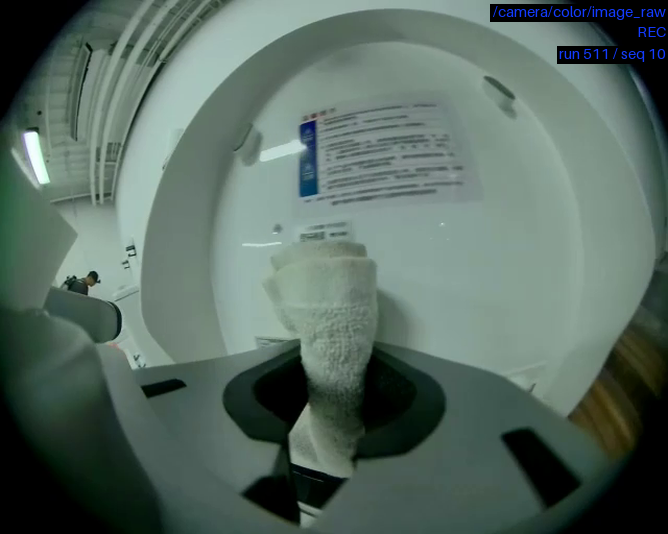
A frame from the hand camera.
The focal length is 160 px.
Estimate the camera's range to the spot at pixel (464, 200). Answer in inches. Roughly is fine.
About 4 inches

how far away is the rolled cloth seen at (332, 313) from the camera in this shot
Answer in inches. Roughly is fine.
About 3 inches

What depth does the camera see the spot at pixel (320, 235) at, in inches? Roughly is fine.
About 5 inches

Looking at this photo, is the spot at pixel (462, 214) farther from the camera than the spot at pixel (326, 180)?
No

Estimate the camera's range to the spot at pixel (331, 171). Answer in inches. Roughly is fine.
About 5 inches

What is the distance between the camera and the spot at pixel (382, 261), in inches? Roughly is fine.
About 4 inches

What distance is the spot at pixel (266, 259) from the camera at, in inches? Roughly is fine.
About 5 inches

